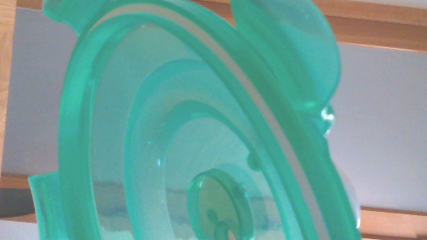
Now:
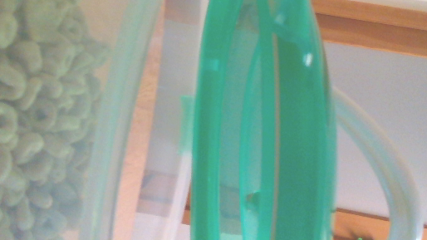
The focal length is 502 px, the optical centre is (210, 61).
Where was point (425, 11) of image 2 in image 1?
out of view
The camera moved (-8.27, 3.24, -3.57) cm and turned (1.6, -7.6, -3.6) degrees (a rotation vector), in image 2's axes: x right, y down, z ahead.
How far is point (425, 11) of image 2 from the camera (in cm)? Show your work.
In image 1: out of view, so can't triangulate
Depth ≈ 199.9 cm
